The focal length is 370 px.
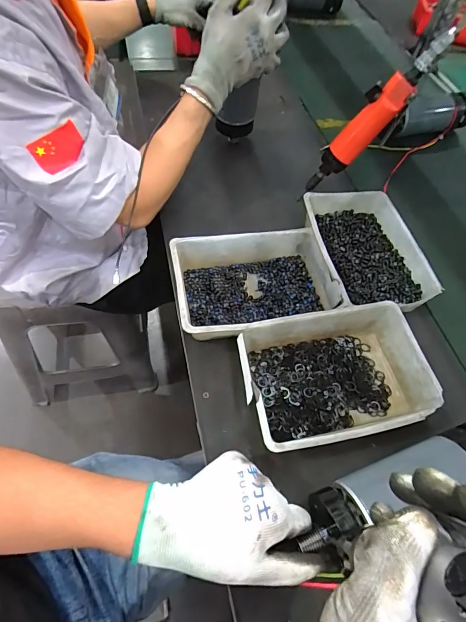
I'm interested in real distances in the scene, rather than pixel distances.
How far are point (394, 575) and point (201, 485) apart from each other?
0.660 ft

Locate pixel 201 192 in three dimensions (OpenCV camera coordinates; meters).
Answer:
(-0.055, -0.208, 0.647)

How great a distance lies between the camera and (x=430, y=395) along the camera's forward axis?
1.337 ft

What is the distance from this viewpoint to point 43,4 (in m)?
0.400

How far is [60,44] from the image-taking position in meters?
0.418

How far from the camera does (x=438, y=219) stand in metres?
0.711

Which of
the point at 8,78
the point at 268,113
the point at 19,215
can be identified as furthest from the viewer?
the point at 268,113

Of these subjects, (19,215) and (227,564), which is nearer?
(227,564)

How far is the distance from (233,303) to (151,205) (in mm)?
184

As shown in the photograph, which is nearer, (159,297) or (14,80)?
(14,80)

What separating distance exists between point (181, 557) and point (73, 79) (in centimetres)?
50.4

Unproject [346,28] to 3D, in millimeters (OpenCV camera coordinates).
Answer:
(332, -829, 1082)

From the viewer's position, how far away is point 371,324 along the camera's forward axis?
19.12 inches

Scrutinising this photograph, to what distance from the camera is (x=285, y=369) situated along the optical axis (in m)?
0.442

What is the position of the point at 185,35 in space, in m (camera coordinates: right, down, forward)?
(-0.103, -0.600, 0.803)

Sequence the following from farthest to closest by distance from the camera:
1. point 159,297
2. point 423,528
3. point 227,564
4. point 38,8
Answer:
1. point 159,297
2. point 38,8
3. point 227,564
4. point 423,528

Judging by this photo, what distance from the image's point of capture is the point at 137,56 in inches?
33.50

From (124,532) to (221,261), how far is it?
0.339 meters

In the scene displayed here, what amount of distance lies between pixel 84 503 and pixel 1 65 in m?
0.398

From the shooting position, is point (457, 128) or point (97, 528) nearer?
point (97, 528)

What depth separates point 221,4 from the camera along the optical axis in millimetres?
468

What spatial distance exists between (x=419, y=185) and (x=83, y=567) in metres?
0.827

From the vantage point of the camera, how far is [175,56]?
2.857 ft
